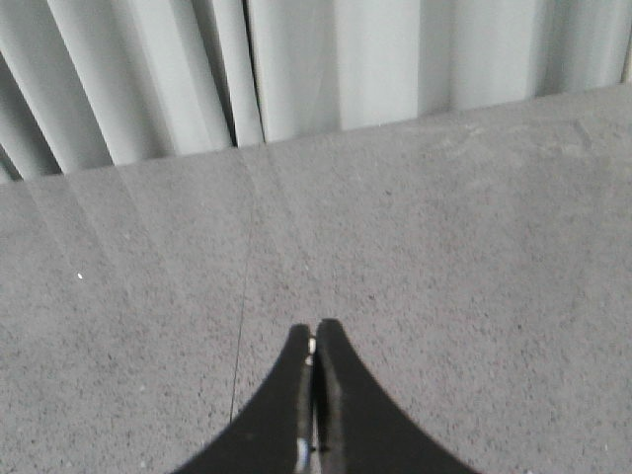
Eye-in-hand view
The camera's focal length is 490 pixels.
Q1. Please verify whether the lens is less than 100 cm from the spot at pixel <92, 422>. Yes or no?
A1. Yes

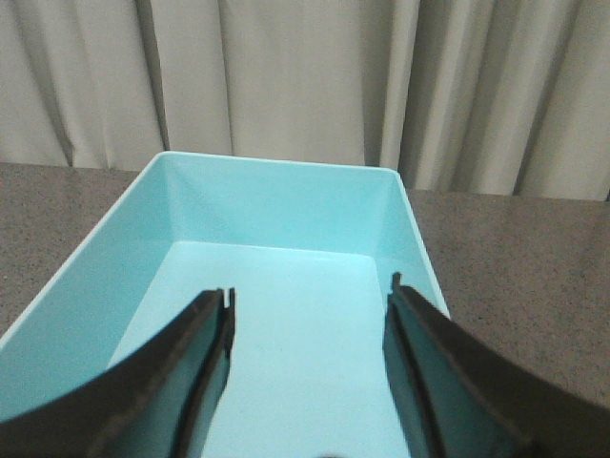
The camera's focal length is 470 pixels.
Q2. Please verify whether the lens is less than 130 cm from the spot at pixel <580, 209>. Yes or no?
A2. Yes

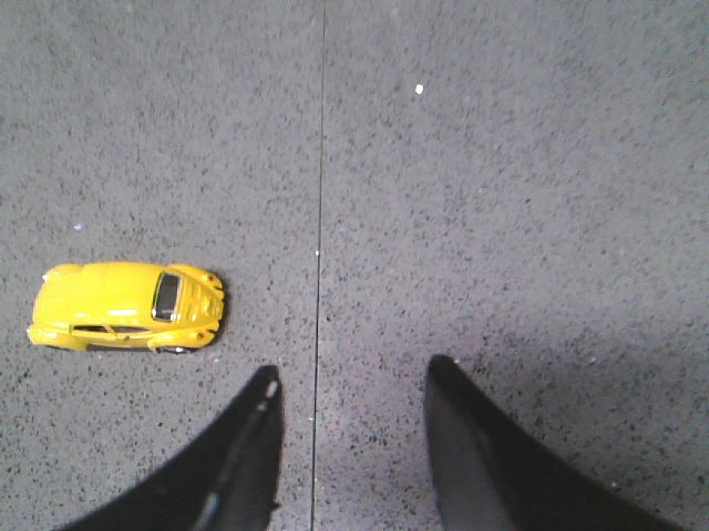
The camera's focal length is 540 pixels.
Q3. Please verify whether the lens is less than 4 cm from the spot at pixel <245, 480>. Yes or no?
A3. No

